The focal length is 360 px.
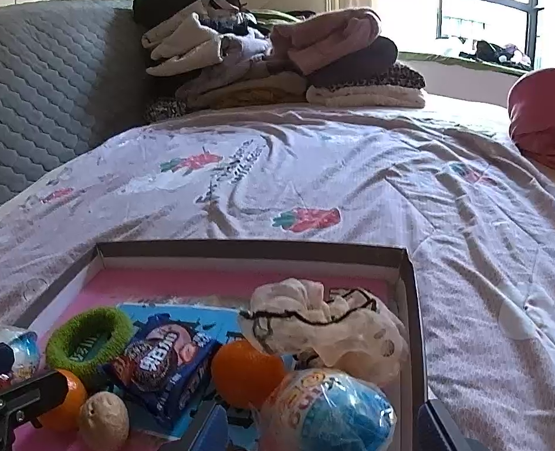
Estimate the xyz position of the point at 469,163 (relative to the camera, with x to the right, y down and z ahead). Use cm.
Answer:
(29.4, -11.2, 50.8)

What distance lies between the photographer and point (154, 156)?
0.673m

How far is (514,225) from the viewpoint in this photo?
351 millimetres

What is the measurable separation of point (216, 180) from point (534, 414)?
0.467m

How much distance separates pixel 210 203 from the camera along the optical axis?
44.6 centimetres

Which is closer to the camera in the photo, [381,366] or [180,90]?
[381,366]

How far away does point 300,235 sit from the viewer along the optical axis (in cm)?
36.7

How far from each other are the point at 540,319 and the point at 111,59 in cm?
138.0

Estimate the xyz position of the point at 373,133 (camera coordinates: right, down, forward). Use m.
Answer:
(0.177, -0.184, 0.668)

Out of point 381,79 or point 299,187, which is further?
point 381,79

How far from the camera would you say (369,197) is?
426 millimetres

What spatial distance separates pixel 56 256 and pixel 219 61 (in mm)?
985

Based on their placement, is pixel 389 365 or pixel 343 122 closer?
pixel 389 365

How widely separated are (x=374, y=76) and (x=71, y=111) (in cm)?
94.0

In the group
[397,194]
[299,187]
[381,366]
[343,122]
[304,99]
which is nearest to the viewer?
[381,366]

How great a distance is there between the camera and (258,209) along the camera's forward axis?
42.4 centimetres

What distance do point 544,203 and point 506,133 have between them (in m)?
0.483

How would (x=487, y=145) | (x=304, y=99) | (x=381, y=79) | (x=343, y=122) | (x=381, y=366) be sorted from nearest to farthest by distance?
(x=381, y=366) → (x=487, y=145) → (x=343, y=122) → (x=381, y=79) → (x=304, y=99)

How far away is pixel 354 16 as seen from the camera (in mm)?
1022

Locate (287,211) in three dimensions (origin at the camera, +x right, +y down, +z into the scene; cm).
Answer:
(1.1, -1.7, 41.5)

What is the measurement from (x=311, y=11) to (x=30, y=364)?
275.8 centimetres

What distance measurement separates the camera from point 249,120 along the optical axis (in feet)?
2.801

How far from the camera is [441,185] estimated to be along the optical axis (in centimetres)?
44.9
